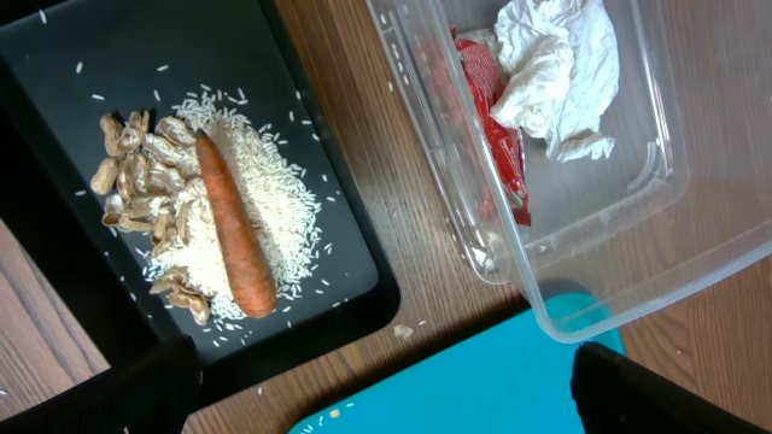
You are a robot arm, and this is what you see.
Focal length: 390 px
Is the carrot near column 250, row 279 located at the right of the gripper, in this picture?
no
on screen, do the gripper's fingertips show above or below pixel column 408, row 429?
In the photo, the gripper's fingertips are above pixel column 408, row 429.
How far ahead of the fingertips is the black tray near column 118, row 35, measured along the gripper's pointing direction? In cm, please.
18.8 cm in the pointing direction.
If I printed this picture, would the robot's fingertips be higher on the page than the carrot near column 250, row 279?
No.
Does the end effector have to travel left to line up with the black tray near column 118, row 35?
yes
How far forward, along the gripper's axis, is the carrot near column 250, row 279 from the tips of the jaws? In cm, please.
The carrot near column 250, row 279 is 14.0 cm ahead.
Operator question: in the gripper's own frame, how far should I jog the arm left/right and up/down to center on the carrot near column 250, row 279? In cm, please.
Aligning the claw with the carrot near column 250, row 279 in the gripper's own frame takes 8.9 cm left and 7.5 cm down.
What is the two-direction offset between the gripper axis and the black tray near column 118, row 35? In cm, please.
Move the gripper 16.3 cm left and 6.9 cm up.
